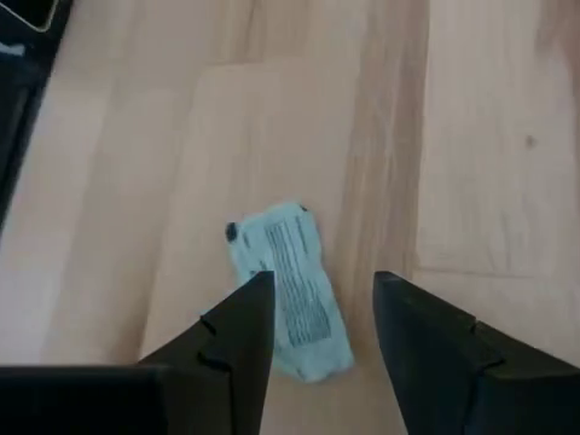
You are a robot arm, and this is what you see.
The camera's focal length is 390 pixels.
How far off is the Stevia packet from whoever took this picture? about 0.131 m
